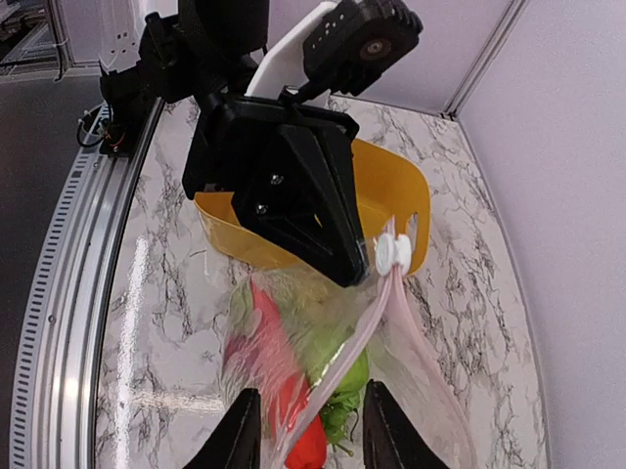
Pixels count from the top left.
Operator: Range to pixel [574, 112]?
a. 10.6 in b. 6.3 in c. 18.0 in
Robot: c
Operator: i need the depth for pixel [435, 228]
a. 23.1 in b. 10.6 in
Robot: a
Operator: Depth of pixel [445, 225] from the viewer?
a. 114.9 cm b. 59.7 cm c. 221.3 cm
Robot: b
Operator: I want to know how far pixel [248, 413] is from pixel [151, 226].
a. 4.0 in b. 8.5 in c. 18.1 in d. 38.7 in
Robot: c
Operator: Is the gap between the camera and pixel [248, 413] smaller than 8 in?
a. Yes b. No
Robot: a
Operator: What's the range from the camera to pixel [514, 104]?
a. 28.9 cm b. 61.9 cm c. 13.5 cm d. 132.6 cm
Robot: b
